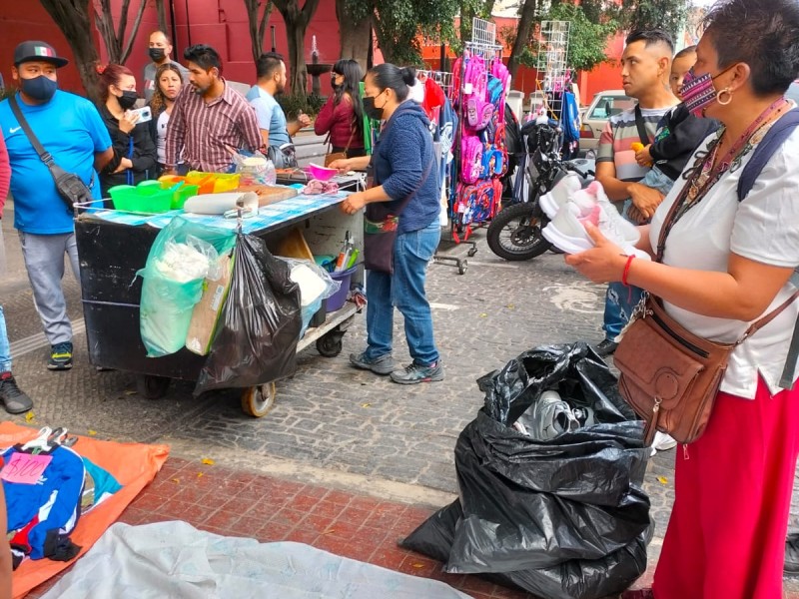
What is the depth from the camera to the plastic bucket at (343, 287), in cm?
483.6
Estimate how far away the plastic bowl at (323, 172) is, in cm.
483.6
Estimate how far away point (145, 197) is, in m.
3.934
